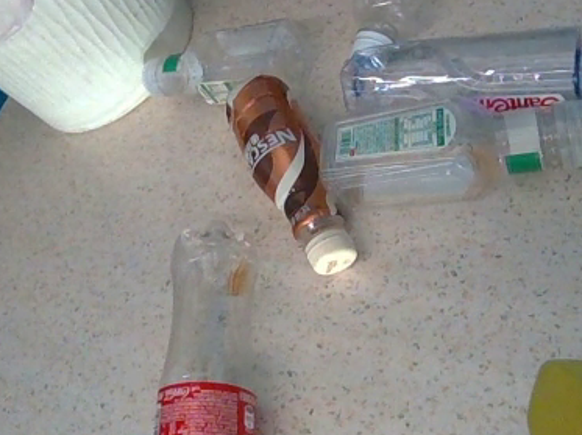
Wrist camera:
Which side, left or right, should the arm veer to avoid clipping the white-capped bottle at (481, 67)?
left
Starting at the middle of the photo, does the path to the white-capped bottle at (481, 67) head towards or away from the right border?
towards
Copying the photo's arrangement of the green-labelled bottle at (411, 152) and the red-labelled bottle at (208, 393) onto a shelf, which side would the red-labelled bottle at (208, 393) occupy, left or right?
left
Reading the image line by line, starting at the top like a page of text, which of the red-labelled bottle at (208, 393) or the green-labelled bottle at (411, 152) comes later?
the red-labelled bottle
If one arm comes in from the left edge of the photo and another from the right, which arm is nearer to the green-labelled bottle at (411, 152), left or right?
right
